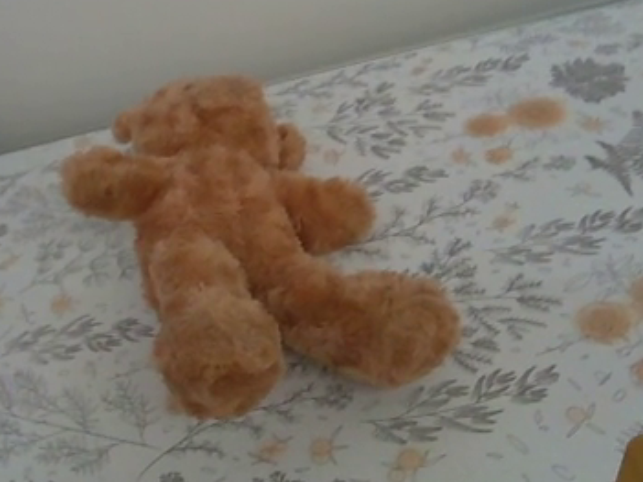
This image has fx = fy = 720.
**Question:** Is the brown teddy bear leftwards compared to the claw?
(A) Yes
(B) No
**Answer:** (A) Yes

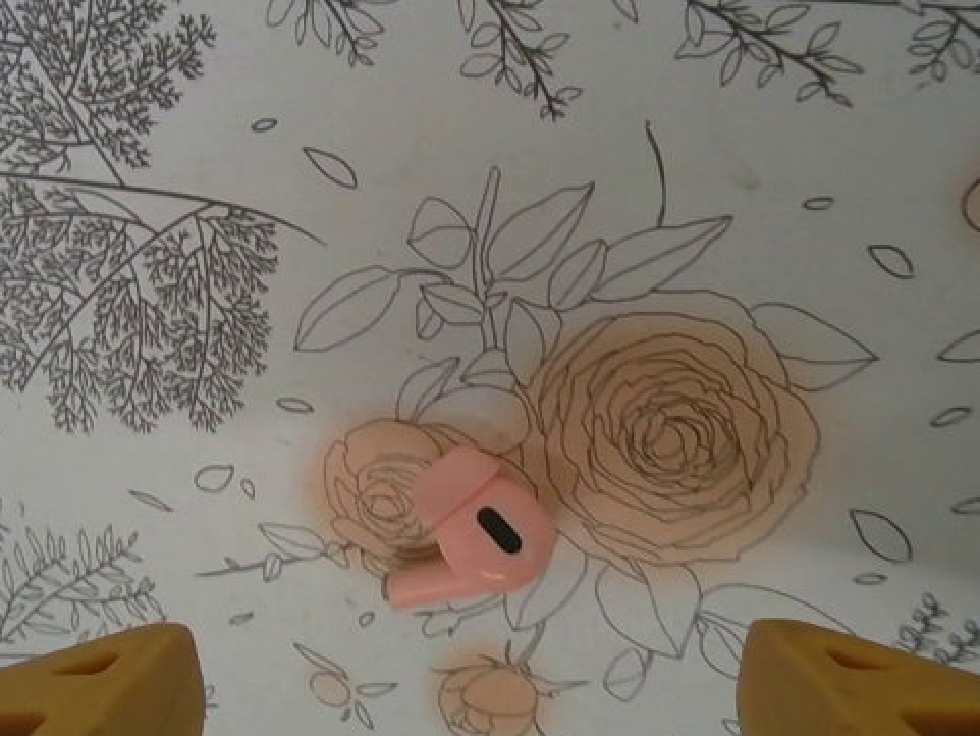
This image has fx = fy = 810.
**Question:** Is the floral cloth at (58,188) leftwards compared to the claw?
(A) Yes
(B) No
**Answer:** (A) Yes

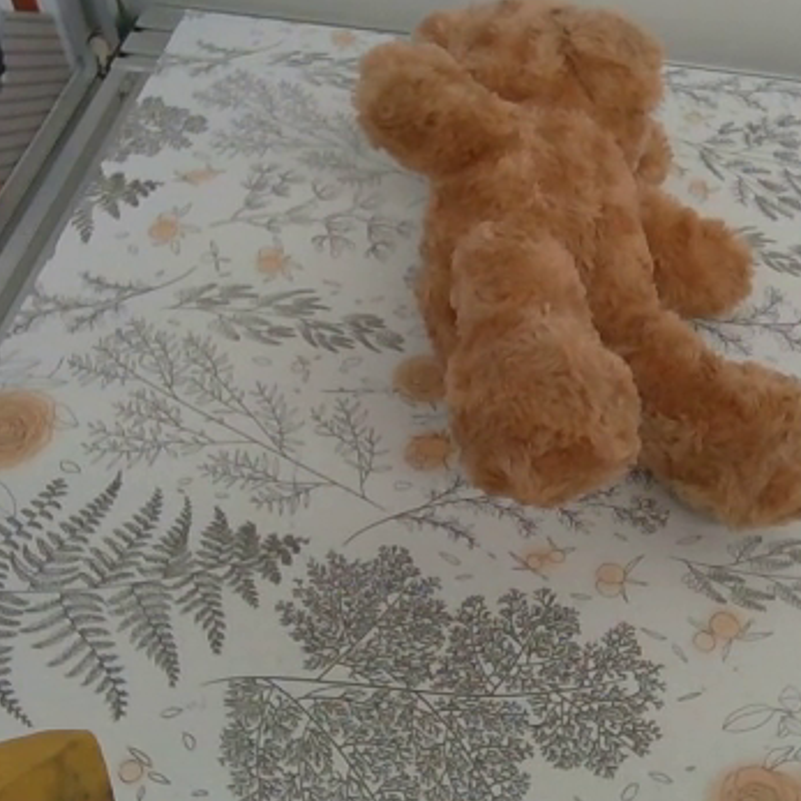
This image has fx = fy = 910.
**Question:** Is the floral cloth at (382,689) leftwards compared to the claw?
(A) No
(B) Yes
**Answer:** (B) Yes

